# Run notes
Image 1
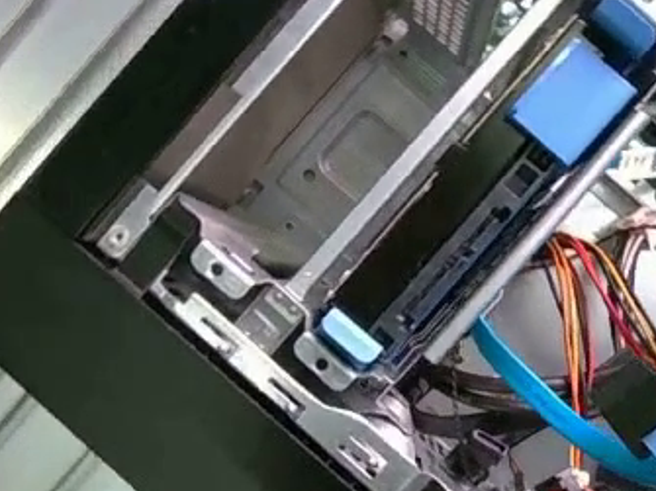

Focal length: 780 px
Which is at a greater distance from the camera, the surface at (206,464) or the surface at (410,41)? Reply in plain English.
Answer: Between the surface at (206,464) and the surface at (410,41), the one lying at greater depth is the surface at (410,41).
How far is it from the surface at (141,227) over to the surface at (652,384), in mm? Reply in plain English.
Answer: Measured in 3D, the distance from the surface at (141,227) to the surface at (652,384) is 123 mm.
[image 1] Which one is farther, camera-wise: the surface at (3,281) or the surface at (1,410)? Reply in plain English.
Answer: Seen from the camera, of the surface at (3,281) and the surface at (1,410) the further one is the surface at (1,410).
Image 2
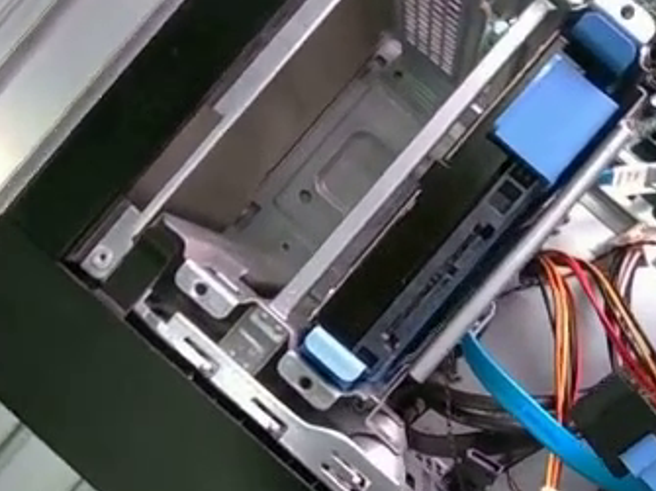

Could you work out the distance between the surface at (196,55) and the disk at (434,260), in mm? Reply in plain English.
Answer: The surface at (196,55) and the disk at (434,260) sit about 77 mm from each other.
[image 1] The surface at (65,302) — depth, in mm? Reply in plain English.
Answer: The depth of the surface at (65,302) is 189 mm.
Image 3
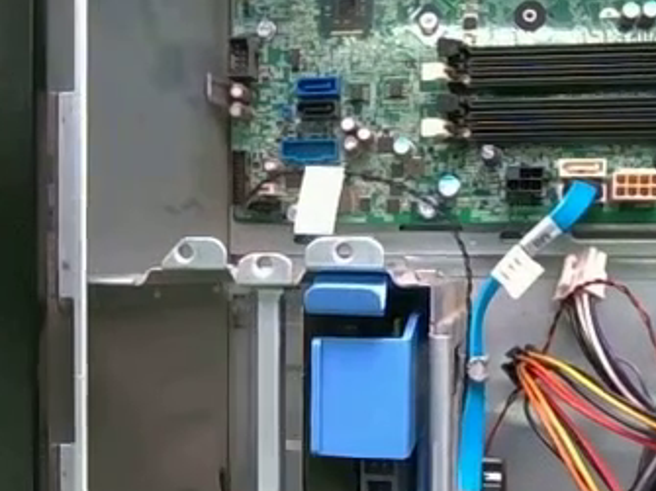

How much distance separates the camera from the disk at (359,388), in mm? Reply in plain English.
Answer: The scene depth at the disk at (359,388) is 166 mm.
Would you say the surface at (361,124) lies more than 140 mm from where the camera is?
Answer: yes
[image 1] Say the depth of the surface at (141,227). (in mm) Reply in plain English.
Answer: The range from the camera to the surface at (141,227) is 193 mm.
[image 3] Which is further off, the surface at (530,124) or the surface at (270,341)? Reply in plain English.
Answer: Between the surface at (530,124) and the surface at (270,341), the object deeper in the scene is the surface at (530,124).
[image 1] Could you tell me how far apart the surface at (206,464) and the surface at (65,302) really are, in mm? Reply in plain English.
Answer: In the real scene, the surface at (206,464) and the surface at (65,302) are separated by 51 mm, point to point.
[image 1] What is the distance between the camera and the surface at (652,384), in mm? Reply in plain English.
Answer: The distance from the camera to the surface at (652,384) is 144 mm.
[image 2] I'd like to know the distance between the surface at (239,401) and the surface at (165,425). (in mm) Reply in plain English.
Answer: The vector from the surface at (239,401) to the surface at (165,425) has a length of 18 mm.
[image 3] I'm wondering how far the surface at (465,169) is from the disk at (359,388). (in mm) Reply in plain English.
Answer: The distance from the disk at (359,388) to the surface at (465,169) is 155 mm.
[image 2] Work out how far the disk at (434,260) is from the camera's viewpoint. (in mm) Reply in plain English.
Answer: The distance from the camera to the disk at (434,260) is 199 mm.
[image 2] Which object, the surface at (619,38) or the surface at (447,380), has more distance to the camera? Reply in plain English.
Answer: As for the surface at (619,38) and the surface at (447,380), the farther away is the surface at (447,380).
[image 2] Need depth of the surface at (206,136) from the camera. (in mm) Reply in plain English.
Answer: The surface at (206,136) lies at roughly 195 mm from the camera.
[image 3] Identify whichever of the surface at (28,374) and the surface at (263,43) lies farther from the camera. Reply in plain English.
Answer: Between the surface at (28,374) and the surface at (263,43), the object deeper in the scene is the surface at (263,43).
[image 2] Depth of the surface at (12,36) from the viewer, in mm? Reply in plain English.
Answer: Judging by eye, the surface at (12,36) is 386 mm from the camera.
